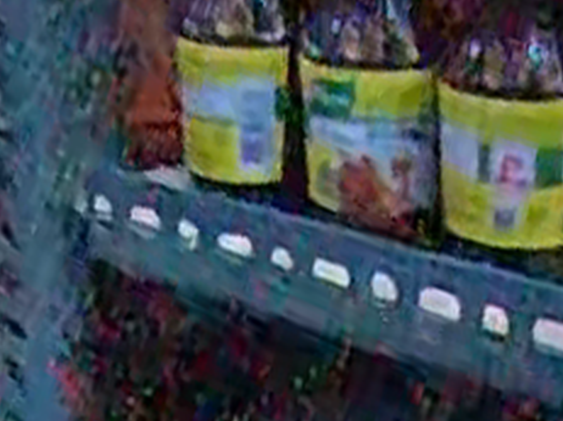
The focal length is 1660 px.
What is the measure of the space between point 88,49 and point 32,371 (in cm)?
13.8

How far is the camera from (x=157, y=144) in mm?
558

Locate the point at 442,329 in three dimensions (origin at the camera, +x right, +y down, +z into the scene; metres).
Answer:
(0.048, 0.035, 0.496)

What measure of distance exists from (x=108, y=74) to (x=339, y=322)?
11.6 cm

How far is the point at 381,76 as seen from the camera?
19.52 inches

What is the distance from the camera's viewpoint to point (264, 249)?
525mm

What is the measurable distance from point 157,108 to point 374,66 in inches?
3.46

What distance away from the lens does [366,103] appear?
50.1 cm

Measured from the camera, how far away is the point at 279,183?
54.0 centimetres

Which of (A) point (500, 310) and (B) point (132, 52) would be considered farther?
(B) point (132, 52)

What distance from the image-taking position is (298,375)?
0.552 meters

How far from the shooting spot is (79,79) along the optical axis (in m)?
0.561

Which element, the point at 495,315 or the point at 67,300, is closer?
the point at 495,315

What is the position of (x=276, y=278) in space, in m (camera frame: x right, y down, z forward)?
(-0.002, 0.022, 0.528)

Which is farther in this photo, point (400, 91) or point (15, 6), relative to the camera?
point (15, 6)

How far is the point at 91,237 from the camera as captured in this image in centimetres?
57.2

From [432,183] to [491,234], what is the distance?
0.93 inches

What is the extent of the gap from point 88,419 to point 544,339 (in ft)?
0.711

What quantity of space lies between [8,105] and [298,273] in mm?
128

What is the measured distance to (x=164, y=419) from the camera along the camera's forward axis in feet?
1.982

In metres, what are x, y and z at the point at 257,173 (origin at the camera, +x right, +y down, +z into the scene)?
(-0.008, -0.012, 0.545)
